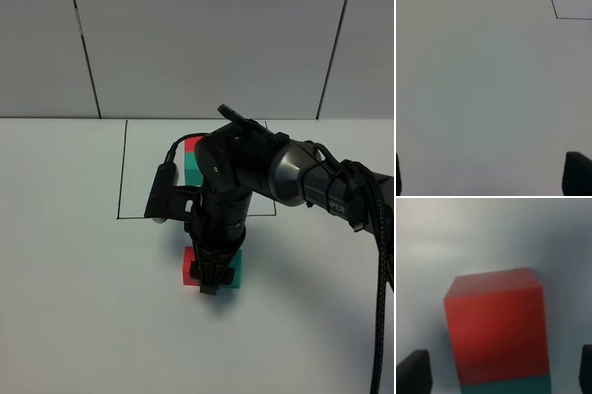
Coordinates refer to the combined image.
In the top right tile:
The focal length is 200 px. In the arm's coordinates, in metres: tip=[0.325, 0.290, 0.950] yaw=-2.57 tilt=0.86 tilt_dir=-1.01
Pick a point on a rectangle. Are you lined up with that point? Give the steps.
Rectangle: pixel (557, 16)
Where the gripper would land if lowered vertically: (474, 185)
Error right in the picture ~ 0.183 m
Error up in the picture ~ 0.340 m
Picture right, in the arm's axes = (cos(yaw), sin(yaw)) = (cos(-2.57), sin(-2.57)) = (-0.841, -0.541)
Picture up, in the arm's axes = (-sin(yaw), cos(yaw)) = (0.541, -0.841)
Move = error right * picture right + error up * picture up = 0.183 * (-0.841, -0.541) + 0.340 * (0.541, -0.841) = (0.030, -0.385) m
Goal = tip + move = (0.325, 0.290) + (0.030, -0.385) = (0.355, -0.095) m
Distance to move = sqrt(0.030**2 + (-0.385)**2) = 0.386 m
Lined up (within 0.02 m)? 0.386 >= 0.02, so no
